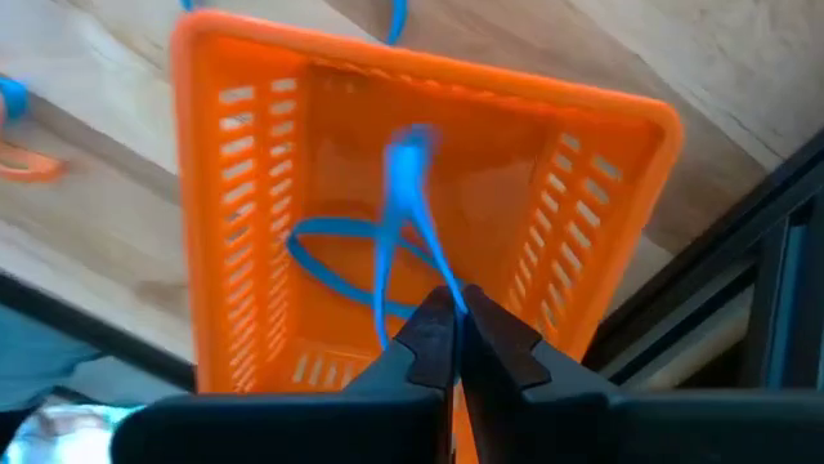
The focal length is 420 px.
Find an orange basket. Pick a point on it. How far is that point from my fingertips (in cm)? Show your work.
Where the fingertips would meet: at (460, 302), depth ≈ 10.9 cm
Orange basket: at (299, 97), depth ≈ 14.1 cm
Ahead = object depth - fingertip depth = 14.1 - 10.9 = 3.2 cm
Right of the fingertips ≈ -5.1 cm
Down from the fingertips ≈ -6.4 cm
Total distance = sqrt(ahead^2 + right^2 + down^2) = sqrt(3.2^2 + (-5.1)^2 + (-6.4)^2) = 8.8 cm
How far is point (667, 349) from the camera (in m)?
0.166
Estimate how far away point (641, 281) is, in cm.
17.1
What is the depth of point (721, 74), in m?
0.134
